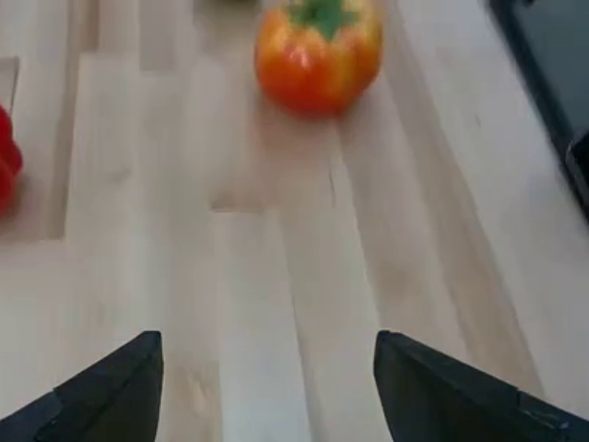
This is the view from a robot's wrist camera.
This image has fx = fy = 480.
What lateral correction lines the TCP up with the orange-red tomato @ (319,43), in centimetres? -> right by 4.2 cm
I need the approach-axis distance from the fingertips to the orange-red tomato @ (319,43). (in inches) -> 8.0 in
